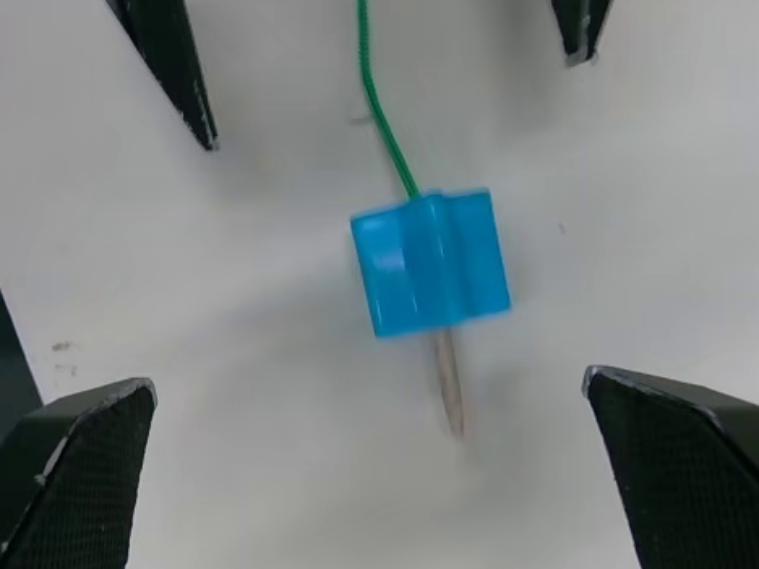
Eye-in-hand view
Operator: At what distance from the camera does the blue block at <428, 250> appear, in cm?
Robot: 14.2 centimeters
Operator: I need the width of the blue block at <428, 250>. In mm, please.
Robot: 31 millimeters
